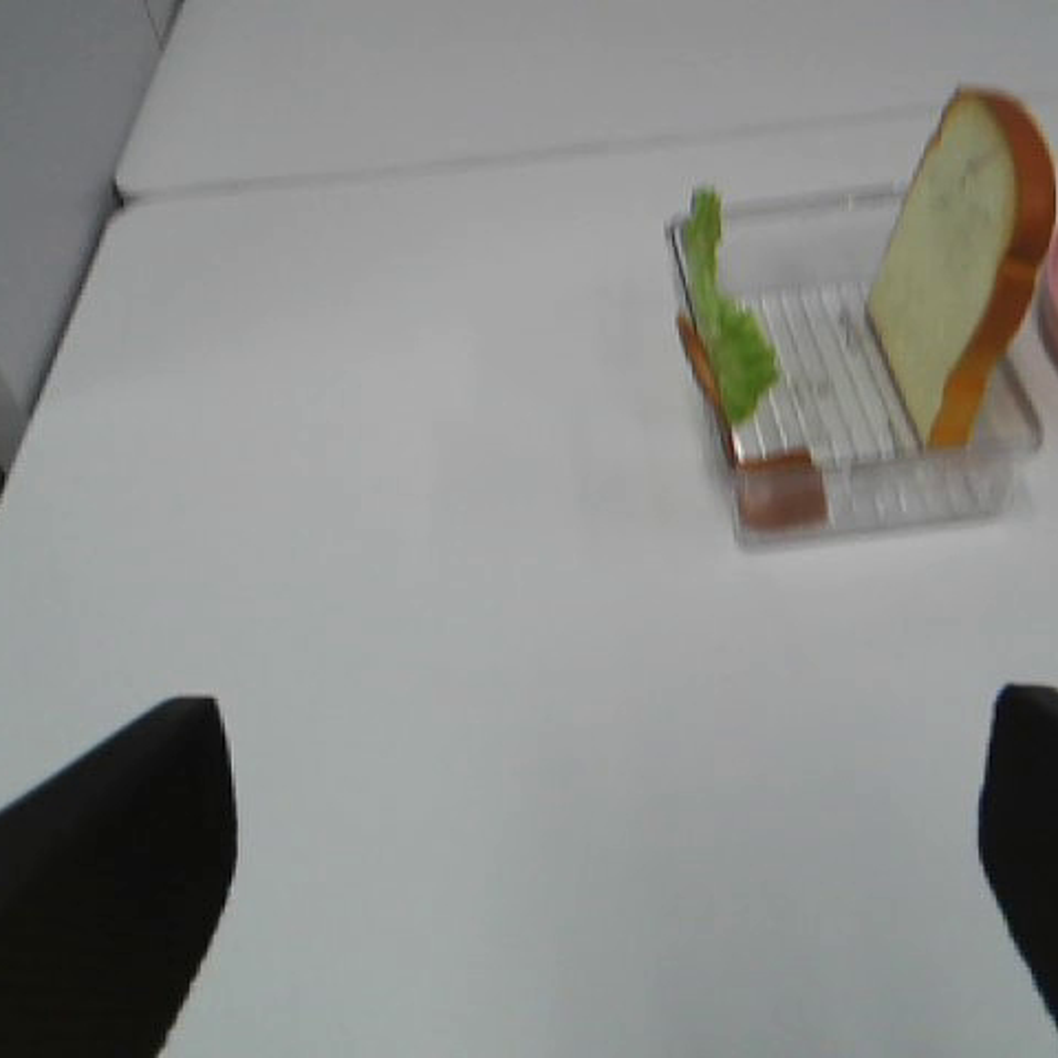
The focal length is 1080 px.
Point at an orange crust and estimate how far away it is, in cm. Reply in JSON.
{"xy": [1037, 192], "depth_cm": 42.9}
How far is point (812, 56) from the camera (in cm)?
78.8
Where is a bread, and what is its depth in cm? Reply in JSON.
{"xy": [953, 287], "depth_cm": 48.1}
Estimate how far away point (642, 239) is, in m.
0.65
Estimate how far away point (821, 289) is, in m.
0.60
